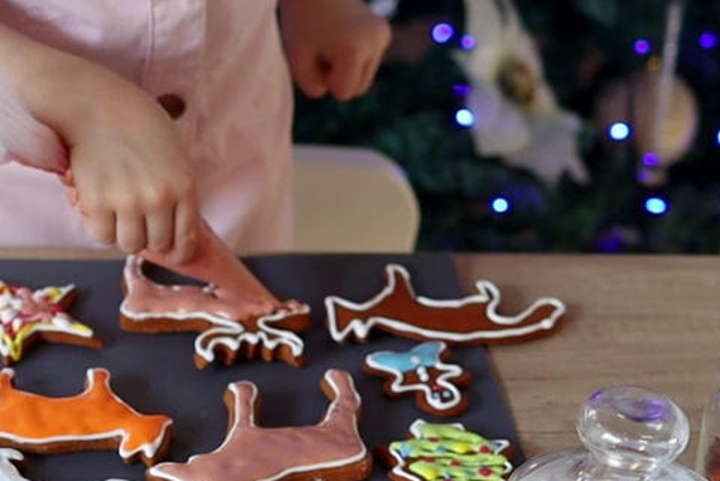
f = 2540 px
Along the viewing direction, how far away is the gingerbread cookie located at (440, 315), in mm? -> 1376
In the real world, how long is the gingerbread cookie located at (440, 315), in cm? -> 12.5
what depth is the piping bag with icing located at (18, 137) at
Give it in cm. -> 133.1
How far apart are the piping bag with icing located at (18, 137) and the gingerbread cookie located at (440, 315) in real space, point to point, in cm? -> 24.9
